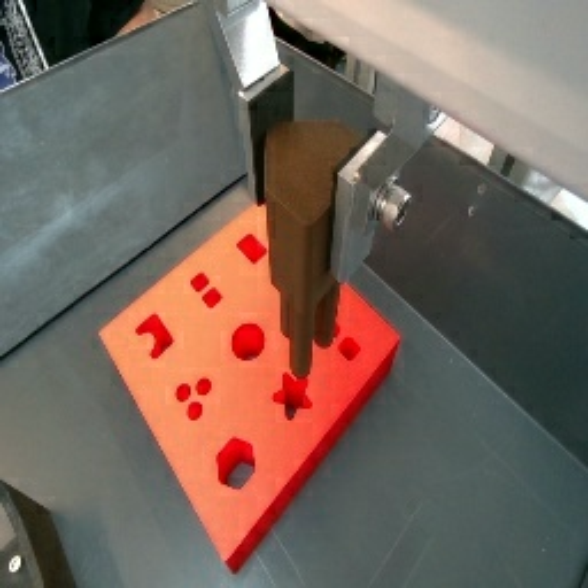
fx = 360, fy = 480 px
What's the z-distance of the star-shaped cutout near <295, 396> from the camera (cm)? A rough figure will do. Answer in JSON. -> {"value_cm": 36}
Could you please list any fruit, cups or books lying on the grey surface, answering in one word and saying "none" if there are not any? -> None
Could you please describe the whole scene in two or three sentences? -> A metal gripper is holding a brown piece with narrow prongs pointing down over a red-orange board. The board has cutouts of various shapes, including a star and a circle, and it rests on a grey surface with raised walls around it.
At what distance from the camera does the prongs near <299, 345> appear (cm)? A rough figure will do. Answer in JSON. -> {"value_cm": 17}
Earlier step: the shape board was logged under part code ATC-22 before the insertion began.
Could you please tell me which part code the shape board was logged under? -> The shape board was logged under part code ATC-22.
